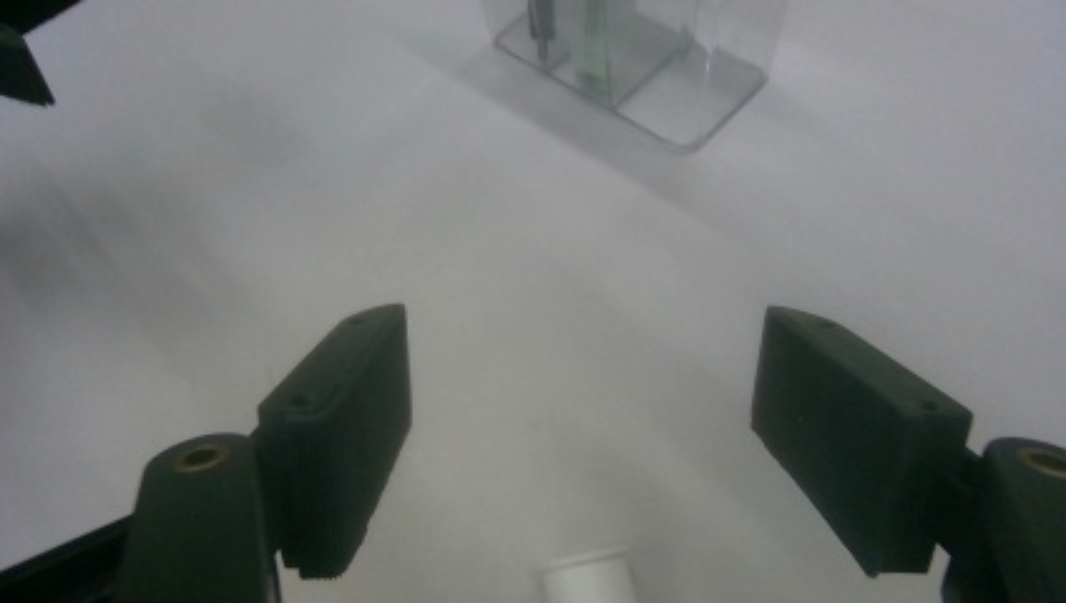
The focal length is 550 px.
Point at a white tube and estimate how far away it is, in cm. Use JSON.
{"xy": [587, 579], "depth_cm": 14.3}
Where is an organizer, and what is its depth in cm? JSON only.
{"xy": [642, 48], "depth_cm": 20.1}
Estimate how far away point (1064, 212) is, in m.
0.192
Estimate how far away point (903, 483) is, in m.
0.067
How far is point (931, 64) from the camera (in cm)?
23.0
